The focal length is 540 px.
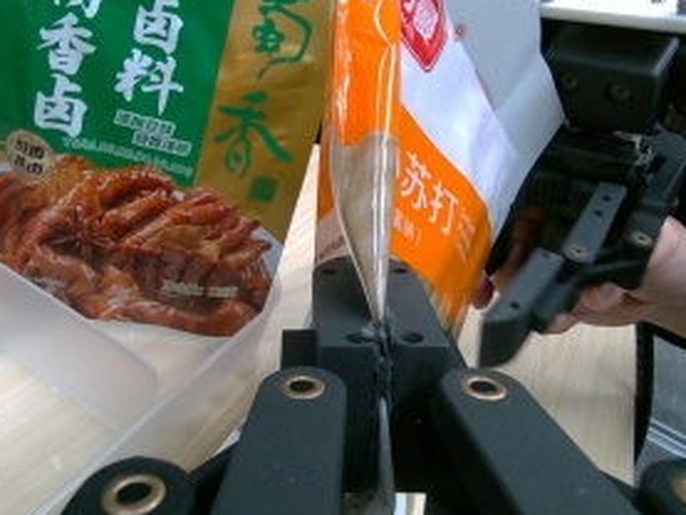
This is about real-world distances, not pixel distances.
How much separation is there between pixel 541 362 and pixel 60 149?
0.35 metres

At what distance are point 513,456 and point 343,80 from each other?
66 millimetres

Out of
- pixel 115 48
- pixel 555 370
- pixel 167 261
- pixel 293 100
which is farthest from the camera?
pixel 555 370

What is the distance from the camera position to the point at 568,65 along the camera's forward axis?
0.22m

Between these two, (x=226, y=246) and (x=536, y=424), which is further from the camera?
(x=226, y=246)

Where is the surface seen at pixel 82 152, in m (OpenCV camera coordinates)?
(-0.125, -0.051, 0.252)

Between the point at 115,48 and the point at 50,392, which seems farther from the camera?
the point at 50,392

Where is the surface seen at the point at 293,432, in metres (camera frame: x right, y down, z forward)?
(-0.006, 0.020, 0.062)

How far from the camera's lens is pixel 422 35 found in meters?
0.12

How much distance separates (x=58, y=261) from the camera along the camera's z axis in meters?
0.27

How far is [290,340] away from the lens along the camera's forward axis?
0.09 meters

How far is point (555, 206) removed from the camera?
0.25 meters

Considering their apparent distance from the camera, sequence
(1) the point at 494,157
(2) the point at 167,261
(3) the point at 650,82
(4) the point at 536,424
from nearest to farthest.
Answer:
(4) the point at 536,424
(1) the point at 494,157
(3) the point at 650,82
(2) the point at 167,261

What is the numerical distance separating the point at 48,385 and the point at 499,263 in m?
0.24

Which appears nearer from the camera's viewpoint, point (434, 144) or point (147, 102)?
point (434, 144)

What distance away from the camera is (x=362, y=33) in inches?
3.68

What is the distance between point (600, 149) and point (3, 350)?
31.3 cm

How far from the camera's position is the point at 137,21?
23.3cm

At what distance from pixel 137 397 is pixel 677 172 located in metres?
0.26

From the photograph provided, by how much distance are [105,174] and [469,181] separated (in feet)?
0.60

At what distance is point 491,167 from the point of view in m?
0.17

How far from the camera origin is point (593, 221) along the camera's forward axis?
0.22 metres

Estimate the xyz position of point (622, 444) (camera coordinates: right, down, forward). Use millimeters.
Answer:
(184, 124, 361)
